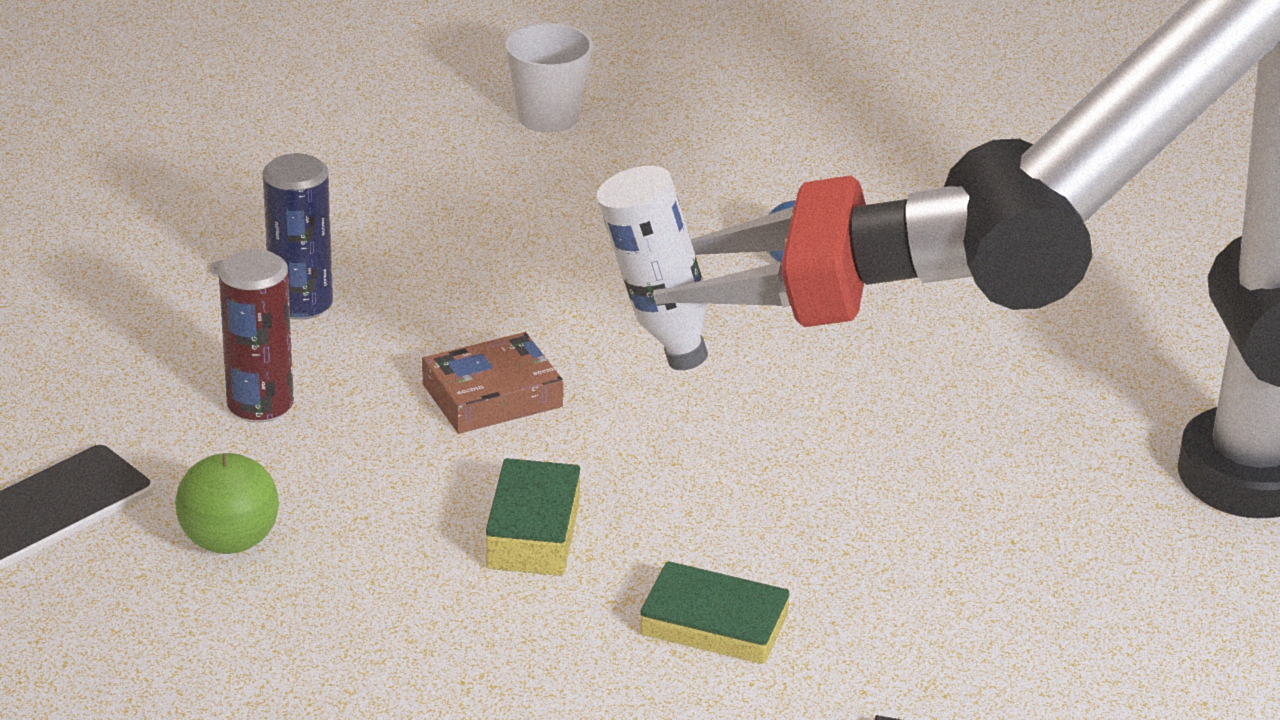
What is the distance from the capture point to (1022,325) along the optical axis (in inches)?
98.27

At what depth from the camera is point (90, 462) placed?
90.25 inches

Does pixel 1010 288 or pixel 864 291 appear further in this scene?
pixel 864 291

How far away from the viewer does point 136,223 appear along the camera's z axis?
8.478ft

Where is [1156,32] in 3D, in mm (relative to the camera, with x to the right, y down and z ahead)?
(356, -226, 2054)

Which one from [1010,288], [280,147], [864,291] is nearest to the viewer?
[1010,288]

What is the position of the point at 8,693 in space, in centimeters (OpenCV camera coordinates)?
(-44.2, 23.3, 208.7)

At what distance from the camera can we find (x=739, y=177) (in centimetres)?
267.5

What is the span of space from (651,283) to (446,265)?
469mm

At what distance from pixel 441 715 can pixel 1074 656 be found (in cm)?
45.9

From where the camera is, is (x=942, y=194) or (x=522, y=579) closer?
(x=942, y=194)

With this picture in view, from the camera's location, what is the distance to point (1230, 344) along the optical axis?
225.9 cm

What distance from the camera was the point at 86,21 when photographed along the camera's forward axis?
113.08 inches

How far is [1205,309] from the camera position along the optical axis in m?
2.52

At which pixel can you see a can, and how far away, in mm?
(256, 335), 2301 mm

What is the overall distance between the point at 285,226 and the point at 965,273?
623 millimetres

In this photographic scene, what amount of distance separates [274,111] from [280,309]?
0.49 m

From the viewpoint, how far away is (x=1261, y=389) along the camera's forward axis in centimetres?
224.6

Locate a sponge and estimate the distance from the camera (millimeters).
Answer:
(714, 612), 2144 millimeters
